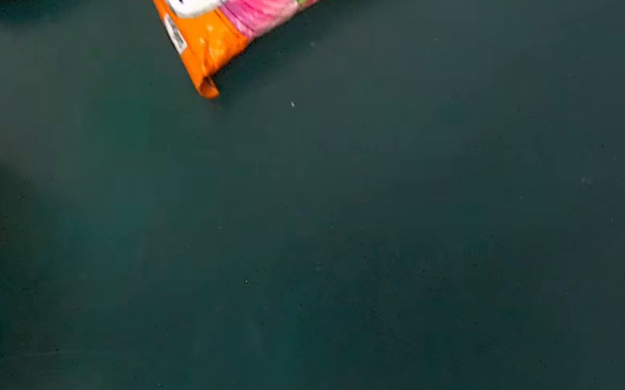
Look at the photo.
From the viewpoint of this shot, is point <81, 308> under 0.5 metres away?
A: Yes
B: No
=> A
From the viewpoint of this shot, is point <521, 138> under 0.5 metres away?
A: No
B: Yes
=> B
From the viewpoint of this shot, is point <95, 3> under 0.4 metres away?
A: No
B: Yes
=> B
From the viewpoint of this shot, is point <21, 334> under 0.43 metres away?
A: Yes
B: No
=> A
From the viewpoint of this shot, is point <146, 182> under 0.1 metres away?
A: No
B: Yes
=> A
From the viewpoint of this shot, is point <624, 238> under 0.48 metres away?
A: No
B: Yes
=> B
how far away is point <21, 334> from point <521, 138>
A: 0.229 metres
B: 0.118 metres
C: 0.444 metres
D: 0.862 metres
=> A
